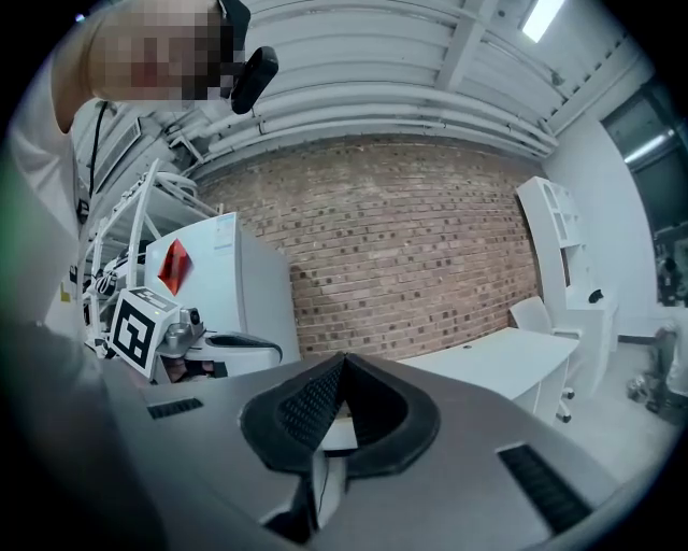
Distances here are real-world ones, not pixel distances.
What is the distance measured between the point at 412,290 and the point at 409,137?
1.366 meters

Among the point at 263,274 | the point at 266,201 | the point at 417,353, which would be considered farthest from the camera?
the point at 266,201

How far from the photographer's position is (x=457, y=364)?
72.2cm

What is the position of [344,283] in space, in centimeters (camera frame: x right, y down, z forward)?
(-1.1, 6.3, 101.5)

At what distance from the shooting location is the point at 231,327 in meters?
0.388

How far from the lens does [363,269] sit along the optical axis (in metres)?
1.024

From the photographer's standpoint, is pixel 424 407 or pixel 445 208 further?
pixel 445 208

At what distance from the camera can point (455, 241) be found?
3.407 feet

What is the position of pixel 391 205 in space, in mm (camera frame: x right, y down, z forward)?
(324, -487, 1072)

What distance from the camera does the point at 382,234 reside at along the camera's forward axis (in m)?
1.049

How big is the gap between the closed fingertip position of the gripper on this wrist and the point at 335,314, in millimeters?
912

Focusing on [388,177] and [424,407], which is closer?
[424,407]

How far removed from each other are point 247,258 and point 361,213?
807 millimetres

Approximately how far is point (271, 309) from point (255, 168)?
125.6cm

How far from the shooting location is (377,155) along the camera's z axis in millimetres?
1127

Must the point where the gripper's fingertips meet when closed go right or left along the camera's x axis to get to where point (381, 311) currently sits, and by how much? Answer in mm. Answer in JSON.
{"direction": "right", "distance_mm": 228}

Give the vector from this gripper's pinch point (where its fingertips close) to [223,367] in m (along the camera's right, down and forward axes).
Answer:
(-0.117, 0.042, 0.019)

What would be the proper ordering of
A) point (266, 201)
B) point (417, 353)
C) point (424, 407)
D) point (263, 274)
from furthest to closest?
point (266, 201) → point (417, 353) → point (263, 274) → point (424, 407)

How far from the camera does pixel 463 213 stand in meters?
1.063

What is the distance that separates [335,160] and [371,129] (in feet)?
1.630

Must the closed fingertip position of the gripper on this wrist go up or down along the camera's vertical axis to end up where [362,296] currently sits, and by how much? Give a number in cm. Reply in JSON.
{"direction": "down", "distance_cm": 9.1}

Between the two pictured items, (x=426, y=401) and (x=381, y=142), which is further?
(x=381, y=142)

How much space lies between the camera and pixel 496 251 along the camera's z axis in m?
1.027

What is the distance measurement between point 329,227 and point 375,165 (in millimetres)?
641

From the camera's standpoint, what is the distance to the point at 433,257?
40.44 inches

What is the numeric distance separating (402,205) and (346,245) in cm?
50.8

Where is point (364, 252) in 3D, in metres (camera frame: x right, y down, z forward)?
(0.122, -0.138, 1.036)
